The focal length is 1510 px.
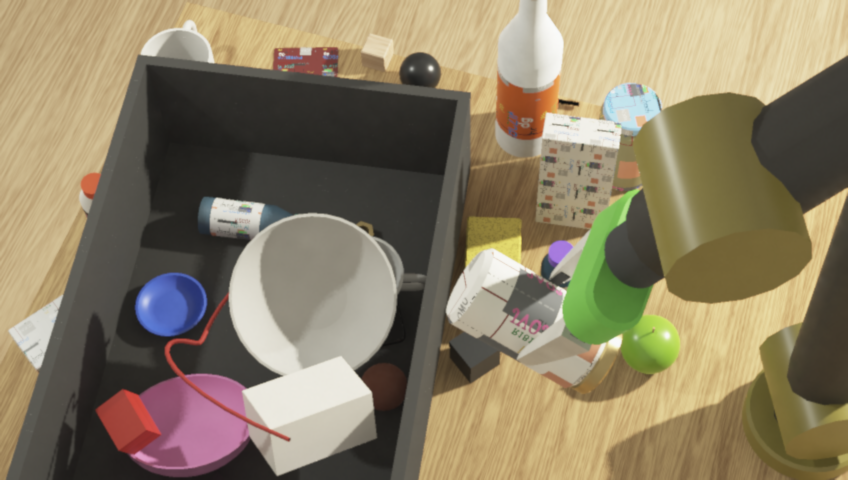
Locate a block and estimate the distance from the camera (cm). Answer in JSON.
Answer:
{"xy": [128, 422], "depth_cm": 161.6}

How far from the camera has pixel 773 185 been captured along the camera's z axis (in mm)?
1078

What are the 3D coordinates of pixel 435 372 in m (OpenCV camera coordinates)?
(0.013, 0.154, 1.747)

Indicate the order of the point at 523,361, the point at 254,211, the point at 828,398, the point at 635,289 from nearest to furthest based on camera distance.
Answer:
the point at 635,289 → the point at 523,361 → the point at 828,398 → the point at 254,211

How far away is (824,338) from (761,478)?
11.00 inches

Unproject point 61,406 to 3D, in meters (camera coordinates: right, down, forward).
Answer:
(-0.393, 0.180, 1.632)

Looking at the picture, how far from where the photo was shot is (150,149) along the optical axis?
6.060 feet

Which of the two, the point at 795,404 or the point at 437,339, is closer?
the point at 795,404

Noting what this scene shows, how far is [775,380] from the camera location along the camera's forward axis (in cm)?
162.9

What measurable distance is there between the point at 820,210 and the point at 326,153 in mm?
618

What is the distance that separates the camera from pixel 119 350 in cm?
178.3

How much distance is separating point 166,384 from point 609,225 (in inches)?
26.99

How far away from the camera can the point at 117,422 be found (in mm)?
1619

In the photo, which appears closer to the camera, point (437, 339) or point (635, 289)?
point (635, 289)

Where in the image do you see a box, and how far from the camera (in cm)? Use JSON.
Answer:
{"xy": [576, 169], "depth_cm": 174.4}

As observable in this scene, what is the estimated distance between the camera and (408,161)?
188.0 centimetres

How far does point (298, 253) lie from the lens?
66.51 inches

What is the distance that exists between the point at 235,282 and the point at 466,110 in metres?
0.336

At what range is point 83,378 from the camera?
1696 millimetres
